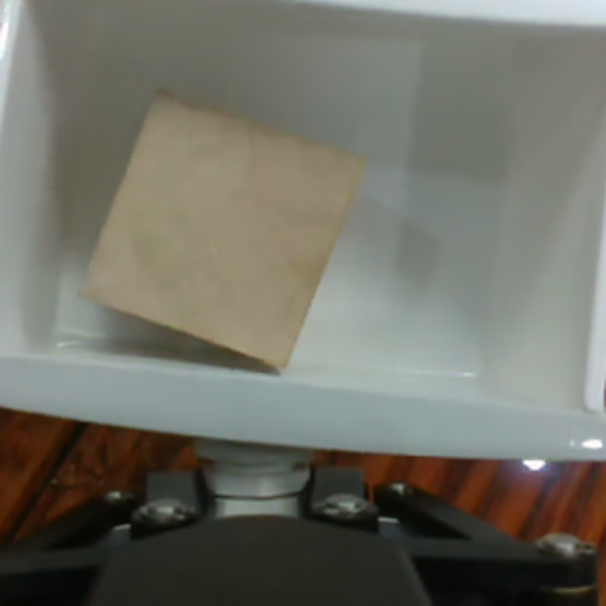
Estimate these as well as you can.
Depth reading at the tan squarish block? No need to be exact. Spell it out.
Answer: twenty-four centimetres
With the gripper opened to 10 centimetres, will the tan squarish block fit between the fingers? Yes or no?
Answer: yes
